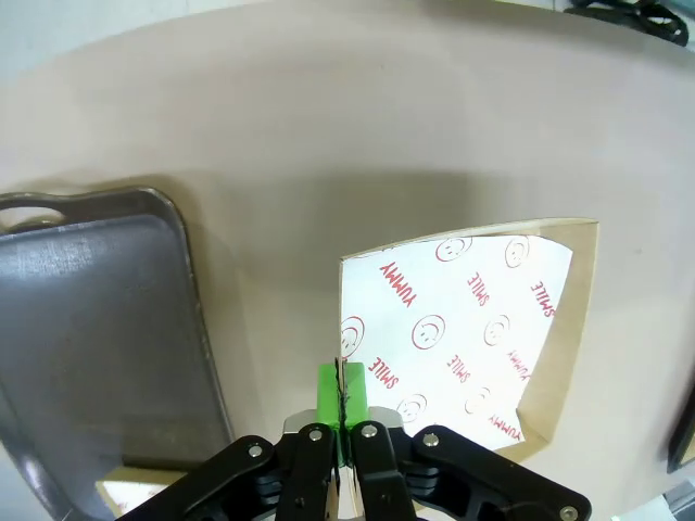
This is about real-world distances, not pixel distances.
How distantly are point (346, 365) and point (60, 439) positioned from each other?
1.127 ft

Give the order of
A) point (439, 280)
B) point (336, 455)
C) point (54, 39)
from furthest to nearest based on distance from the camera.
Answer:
1. point (54, 39)
2. point (439, 280)
3. point (336, 455)

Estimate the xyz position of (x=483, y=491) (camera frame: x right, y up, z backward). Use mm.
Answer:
(33, -54, -80)

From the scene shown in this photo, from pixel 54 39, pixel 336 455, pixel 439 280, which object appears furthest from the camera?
pixel 54 39

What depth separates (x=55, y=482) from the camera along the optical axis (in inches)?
12.11

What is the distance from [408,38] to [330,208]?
0.116m

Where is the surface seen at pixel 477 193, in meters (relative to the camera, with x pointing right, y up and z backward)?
(0.083, 0.045, -0.237)

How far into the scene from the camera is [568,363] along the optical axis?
0.174 metres

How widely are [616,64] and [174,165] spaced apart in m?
0.316

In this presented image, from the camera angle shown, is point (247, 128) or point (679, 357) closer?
point (247, 128)

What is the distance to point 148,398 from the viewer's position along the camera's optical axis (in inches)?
10.56

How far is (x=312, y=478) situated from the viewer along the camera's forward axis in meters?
0.085

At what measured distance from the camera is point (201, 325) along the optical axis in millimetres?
250

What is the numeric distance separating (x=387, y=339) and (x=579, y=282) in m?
0.101

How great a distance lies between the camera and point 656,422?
0.323 metres

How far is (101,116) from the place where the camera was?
0.209m

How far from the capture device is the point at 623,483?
353 mm

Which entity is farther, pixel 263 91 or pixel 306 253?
pixel 306 253

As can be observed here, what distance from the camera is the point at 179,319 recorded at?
0.249 meters

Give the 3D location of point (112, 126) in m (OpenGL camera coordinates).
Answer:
(-0.151, 0.090, -0.212)

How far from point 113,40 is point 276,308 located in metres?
0.213

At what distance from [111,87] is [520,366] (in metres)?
0.292

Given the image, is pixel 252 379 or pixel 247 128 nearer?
pixel 247 128
